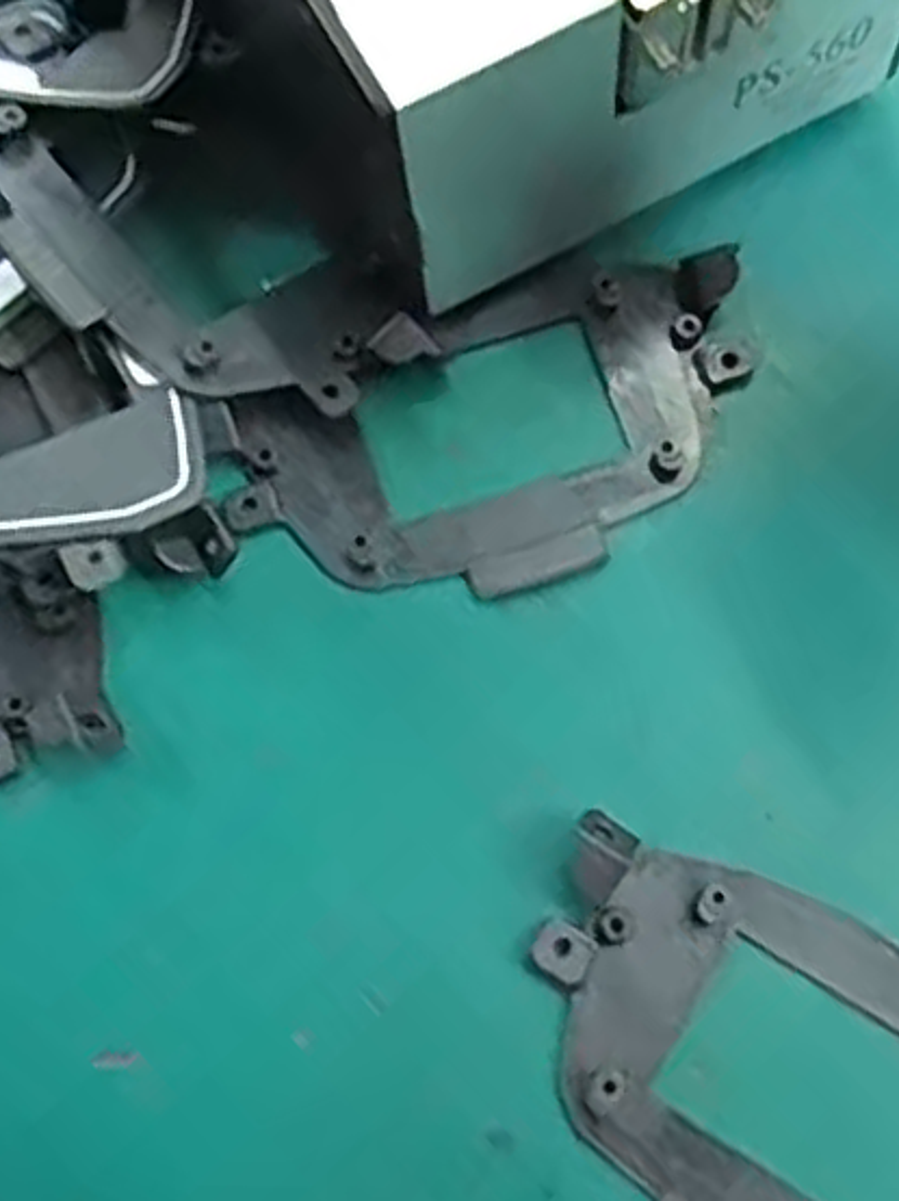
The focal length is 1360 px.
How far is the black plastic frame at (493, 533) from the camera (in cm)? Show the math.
Edge pixels: (225, 506), (734, 289)
Physical size ~ 11.9 cm
Size in the image = sqrt((734 - 225)**2 + (506 - 289)**2) = 553 px
Distance = focal length * physical size / size in the image = 1360 * 11.9 / 553 = 29.3 cm
